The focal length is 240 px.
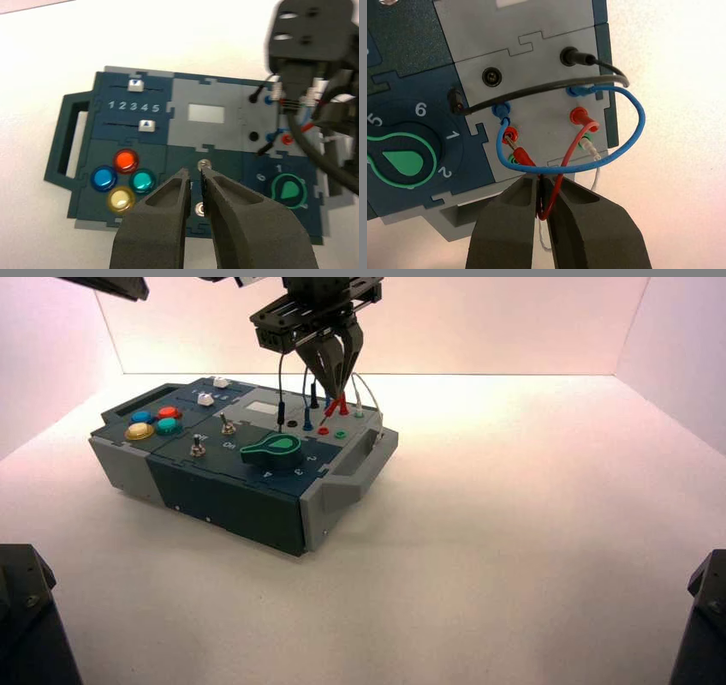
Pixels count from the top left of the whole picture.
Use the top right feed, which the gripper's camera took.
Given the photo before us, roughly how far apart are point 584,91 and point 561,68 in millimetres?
23

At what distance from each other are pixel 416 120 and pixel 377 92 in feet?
0.10

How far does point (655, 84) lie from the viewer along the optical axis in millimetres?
293

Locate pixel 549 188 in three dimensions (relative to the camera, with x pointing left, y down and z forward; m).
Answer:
(-0.001, 0.025, 0.111)

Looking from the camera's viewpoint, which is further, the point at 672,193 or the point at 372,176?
the point at 672,193

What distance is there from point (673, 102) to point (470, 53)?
0.26 meters

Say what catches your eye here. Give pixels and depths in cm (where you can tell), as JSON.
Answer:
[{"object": "green knob", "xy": [406, 162], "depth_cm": 14.8}, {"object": "loose red plug", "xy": [523, 157], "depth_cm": 15.2}, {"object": "black lead", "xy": [530, 91]}, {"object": "red wire", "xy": [570, 148]}, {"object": "pale lead", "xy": [596, 176]}, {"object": "blue lead", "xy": [625, 148]}]

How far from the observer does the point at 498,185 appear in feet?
0.64

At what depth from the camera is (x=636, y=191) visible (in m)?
0.35

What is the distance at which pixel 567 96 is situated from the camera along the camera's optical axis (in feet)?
0.59

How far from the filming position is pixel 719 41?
0.952 feet

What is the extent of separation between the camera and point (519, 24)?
15.3 cm

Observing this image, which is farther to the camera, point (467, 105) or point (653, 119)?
point (653, 119)

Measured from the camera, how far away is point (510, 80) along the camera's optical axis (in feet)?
0.54

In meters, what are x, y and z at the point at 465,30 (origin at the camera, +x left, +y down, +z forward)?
(0.051, -0.066, 0.147)

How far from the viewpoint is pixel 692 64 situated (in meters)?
0.29

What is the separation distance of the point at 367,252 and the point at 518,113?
0.963ft

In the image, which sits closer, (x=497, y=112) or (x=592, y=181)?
(x=497, y=112)
